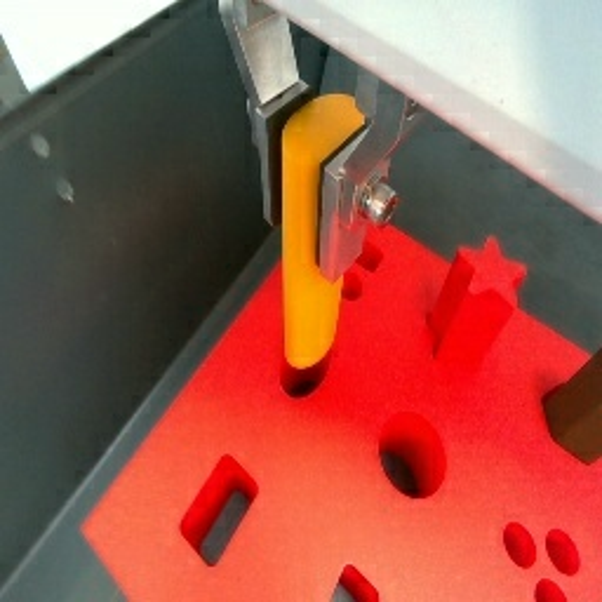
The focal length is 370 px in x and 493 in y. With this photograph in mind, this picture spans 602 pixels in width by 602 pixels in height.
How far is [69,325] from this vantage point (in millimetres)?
206

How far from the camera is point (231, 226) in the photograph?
0.957 ft

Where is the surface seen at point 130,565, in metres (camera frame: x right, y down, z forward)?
(-0.076, 0.092, 0.168)

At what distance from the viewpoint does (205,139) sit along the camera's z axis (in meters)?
0.252

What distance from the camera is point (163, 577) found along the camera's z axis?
166mm

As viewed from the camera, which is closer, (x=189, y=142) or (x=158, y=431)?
(x=158, y=431)

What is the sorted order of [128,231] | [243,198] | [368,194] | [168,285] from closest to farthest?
[368,194], [128,231], [168,285], [243,198]

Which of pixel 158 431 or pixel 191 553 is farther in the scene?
pixel 158 431

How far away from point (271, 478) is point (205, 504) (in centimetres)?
4.0

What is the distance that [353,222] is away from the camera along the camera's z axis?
4.85 inches

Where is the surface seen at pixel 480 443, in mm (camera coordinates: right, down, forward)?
(101, 58, 197)

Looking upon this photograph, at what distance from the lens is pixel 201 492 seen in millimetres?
186

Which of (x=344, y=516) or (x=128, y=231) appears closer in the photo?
(x=344, y=516)

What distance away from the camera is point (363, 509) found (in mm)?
181

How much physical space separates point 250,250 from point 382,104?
22.4cm

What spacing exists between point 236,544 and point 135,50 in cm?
20.1

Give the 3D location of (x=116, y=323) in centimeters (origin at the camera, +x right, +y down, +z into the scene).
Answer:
(-11.1, 1.1, 22.9)

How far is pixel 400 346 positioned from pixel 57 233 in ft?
0.648

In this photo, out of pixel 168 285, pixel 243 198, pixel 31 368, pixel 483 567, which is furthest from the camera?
pixel 243 198

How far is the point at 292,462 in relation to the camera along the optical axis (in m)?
0.191

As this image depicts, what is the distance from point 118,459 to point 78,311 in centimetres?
8.0

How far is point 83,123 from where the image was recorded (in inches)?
7.40

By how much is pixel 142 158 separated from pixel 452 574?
234mm
